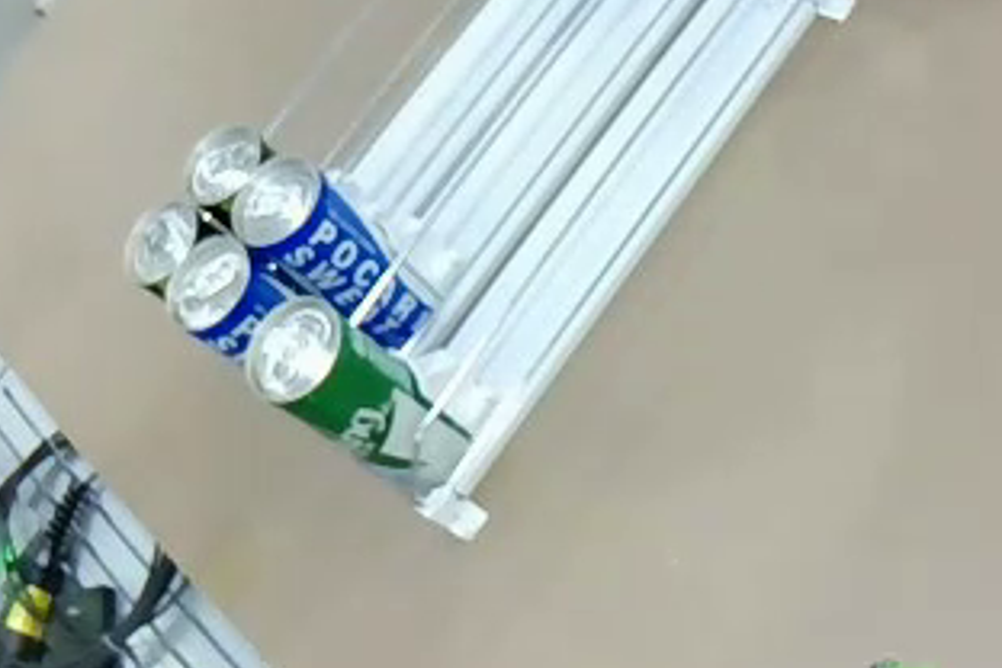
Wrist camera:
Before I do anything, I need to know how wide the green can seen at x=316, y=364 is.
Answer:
0.048 m
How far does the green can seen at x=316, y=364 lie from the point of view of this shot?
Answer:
0.508 m
